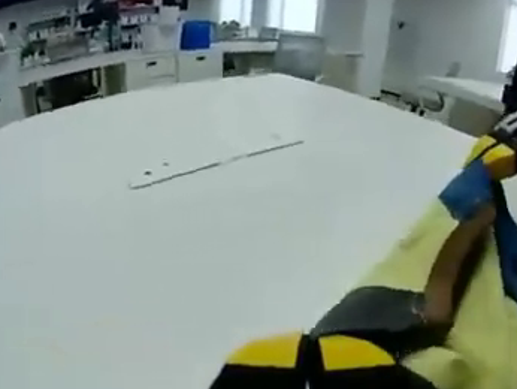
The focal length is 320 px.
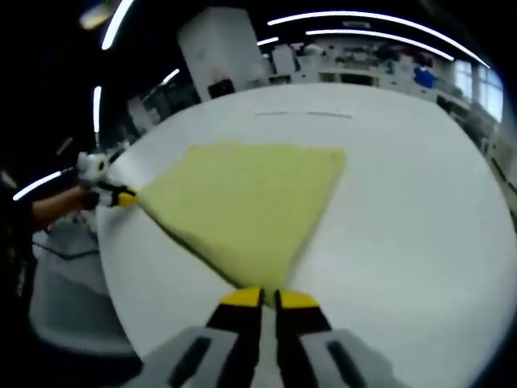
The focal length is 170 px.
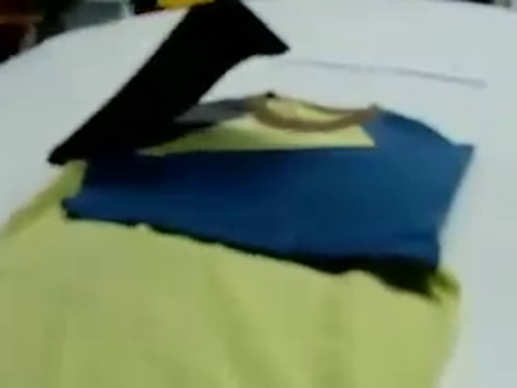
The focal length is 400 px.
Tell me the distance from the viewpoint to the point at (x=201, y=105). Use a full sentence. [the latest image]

The scene depth at the point at (x=201, y=105) is 45.8 centimeters.

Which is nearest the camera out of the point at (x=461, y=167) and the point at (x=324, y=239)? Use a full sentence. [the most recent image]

Between the point at (x=461, y=167) and the point at (x=324, y=239), the lens is nearest to the point at (x=324, y=239).

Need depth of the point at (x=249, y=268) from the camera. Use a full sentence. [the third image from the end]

The distance between the lens and the point at (x=249, y=268) is 26.7 centimeters.

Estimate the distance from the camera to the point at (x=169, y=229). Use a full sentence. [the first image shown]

Judging by eye, the point at (x=169, y=229) is 31.4 centimeters from the camera.

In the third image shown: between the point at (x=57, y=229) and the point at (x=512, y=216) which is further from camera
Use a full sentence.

Out of the point at (x=57, y=229) and the point at (x=512, y=216), the one further from the camera is the point at (x=57, y=229).

